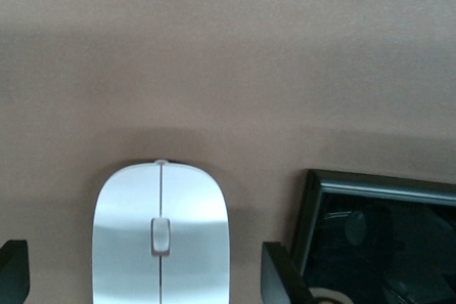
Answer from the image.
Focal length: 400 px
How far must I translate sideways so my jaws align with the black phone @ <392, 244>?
Close to 10.1 centimeters to the right.
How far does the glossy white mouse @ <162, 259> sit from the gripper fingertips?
Looks like 1.3 centimeters.
